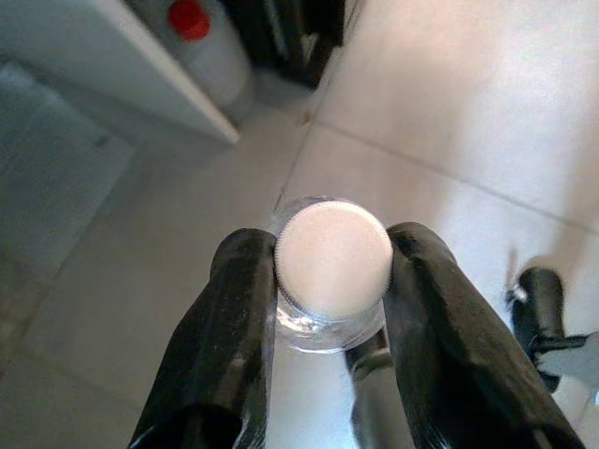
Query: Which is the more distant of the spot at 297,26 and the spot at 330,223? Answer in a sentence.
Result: As for the spot at 297,26 and the spot at 330,223, the farther away is the spot at 297,26.
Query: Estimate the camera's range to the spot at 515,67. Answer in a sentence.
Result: In camera coordinates, the spot at 515,67 has a depth of 0.627 meters.
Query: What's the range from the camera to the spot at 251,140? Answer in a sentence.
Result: The distance from the camera to the spot at 251,140 is 0.655 meters.
